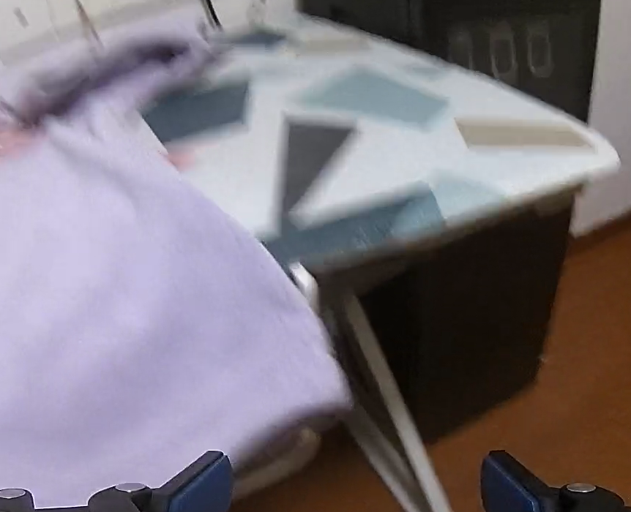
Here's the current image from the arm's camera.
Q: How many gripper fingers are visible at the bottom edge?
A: There are two gripper fingers visible.
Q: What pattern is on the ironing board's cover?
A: Geometric shapes on white
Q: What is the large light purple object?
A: It is a piece of fabric that looks like a garment.
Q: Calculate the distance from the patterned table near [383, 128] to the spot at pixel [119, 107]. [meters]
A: about 0.224 metres
